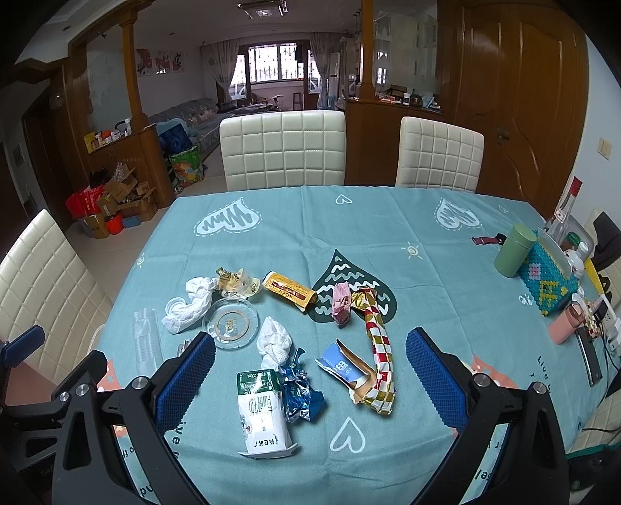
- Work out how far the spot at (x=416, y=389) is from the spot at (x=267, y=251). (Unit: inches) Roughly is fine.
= 14
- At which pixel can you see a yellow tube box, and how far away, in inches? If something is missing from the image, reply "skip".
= (x=289, y=293), 14in
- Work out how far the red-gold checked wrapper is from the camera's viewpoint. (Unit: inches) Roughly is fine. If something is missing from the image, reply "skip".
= 10
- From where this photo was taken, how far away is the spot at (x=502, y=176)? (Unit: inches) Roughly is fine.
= 46
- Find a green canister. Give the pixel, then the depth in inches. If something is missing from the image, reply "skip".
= (x=512, y=251), 15in
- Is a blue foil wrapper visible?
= yes
